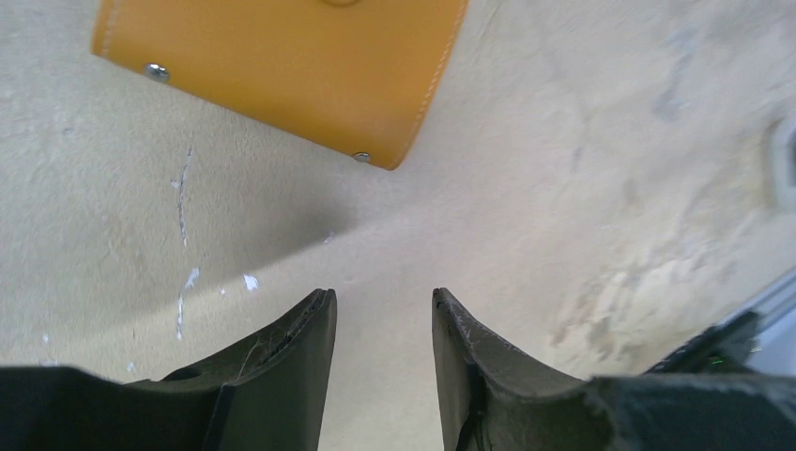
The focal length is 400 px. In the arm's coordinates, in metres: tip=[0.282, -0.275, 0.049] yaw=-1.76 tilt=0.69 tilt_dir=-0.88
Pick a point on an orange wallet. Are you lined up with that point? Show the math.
Orange wallet: at (322, 66)
Spot straight below the gripper: (345, 259)
Gap right in the picture ~ -0.012 m
Gap up in the picture ~ 0.079 m
Picture right, in the arm's axes = (cos(yaw), sin(yaw)) = (cos(-1.76), sin(-1.76)) = (-0.188, -0.982)
Picture up, in the arm's axes = (-sin(yaw), cos(yaw)) = (0.982, -0.188)
Move = gap right * picture right + gap up * picture up = -0.012 * (-0.188, -0.982) + 0.079 * (0.982, -0.188) = (0.080, -0.003) m
New position = tip + move = (0.282, -0.275) + (0.080, -0.003) = (0.362, -0.278) m
Length of the move = sqrt(0.080**2 + (-0.003)**2) = 0.080 m
Lined up (within 0.02 m)? 0.080 >= 0.02, so no
